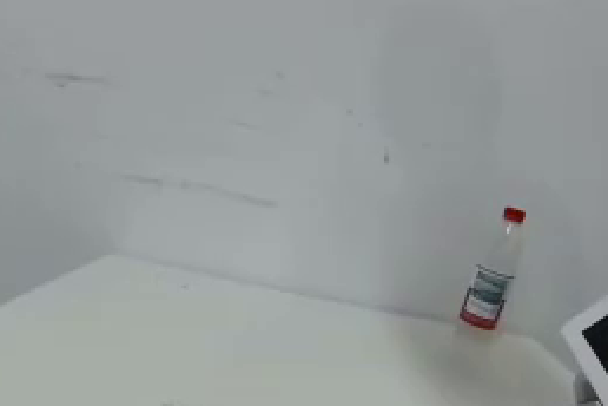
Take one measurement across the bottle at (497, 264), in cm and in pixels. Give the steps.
Physical size ~ 19.9 cm
Edge pixels: (476, 327), (517, 209)
Size in pixels = sqrt((517 - 476)**2 + (327 - 209)**2) = 125 px
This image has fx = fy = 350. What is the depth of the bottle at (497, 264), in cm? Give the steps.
Depth = focal length * physical size / size in pixels = 350 * 19.9 / 125 = 55.7 cm
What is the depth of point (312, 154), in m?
0.58
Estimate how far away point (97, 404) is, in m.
0.25
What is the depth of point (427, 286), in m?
0.64
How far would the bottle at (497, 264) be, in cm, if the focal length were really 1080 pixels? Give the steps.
Depth = focal length * physical size / size in pixels = 1080 * 19.9 / 125 = 171.9 cm
